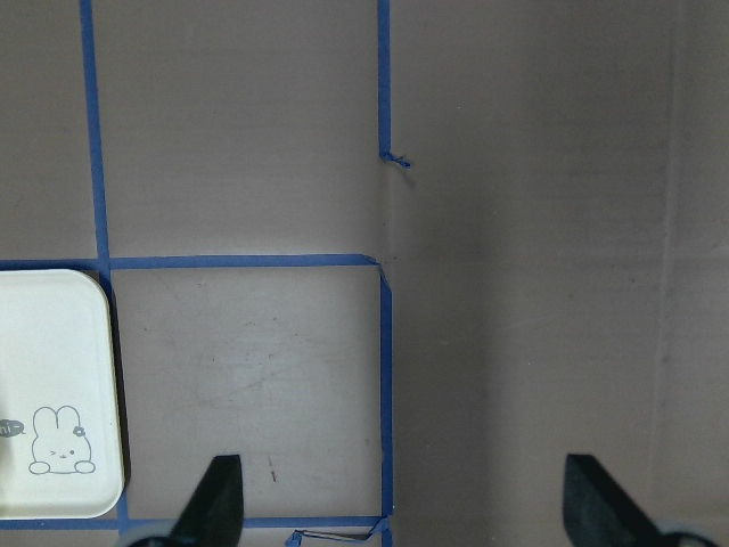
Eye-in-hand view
What's the 3D distance the surface at column 693, row 376 to the surface at column 500, row 84? Use m.
Answer: 0.306m.
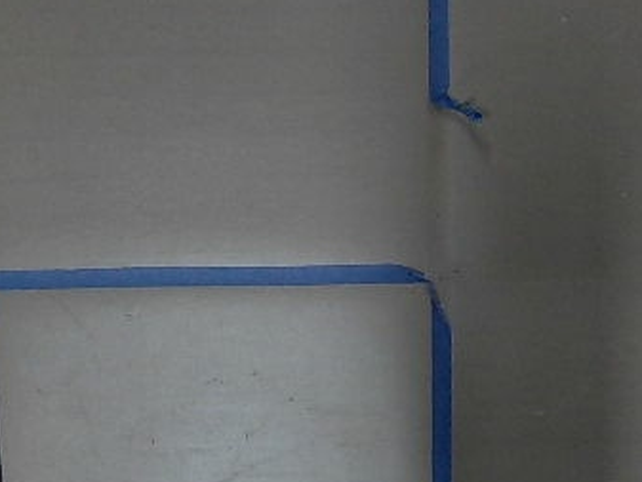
What's the 3D distance the surface at column 340, row 256 to the surface at column 336, row 374? Use m.
Answer: 0.062m.
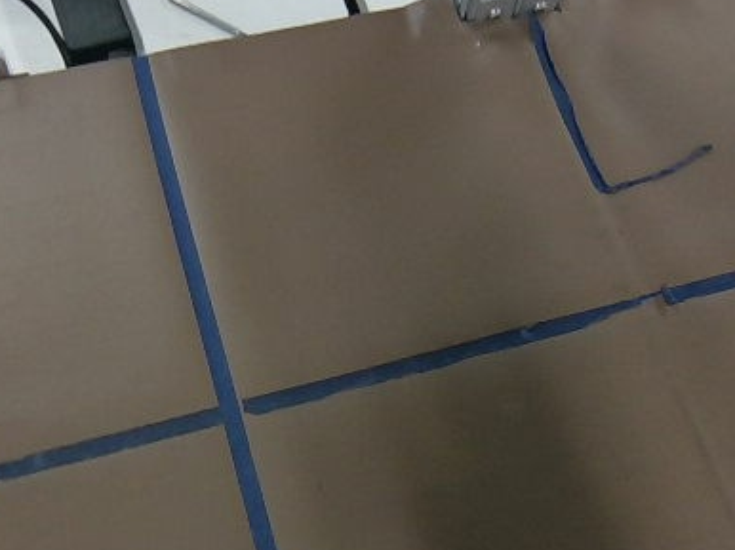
What's the 3D distance the surface at column 659, row 78 to the surface at column 10, row 353? Use m.
Answer: 0.425m.
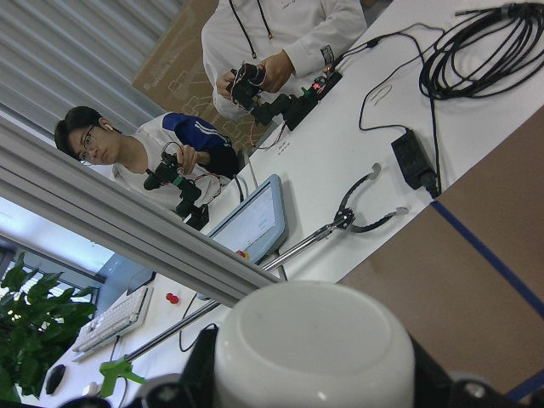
What's the 3D distance the surface at column 223, row 215 to the surface at column 388, row 14? Use m.
Answer: 0.696m.
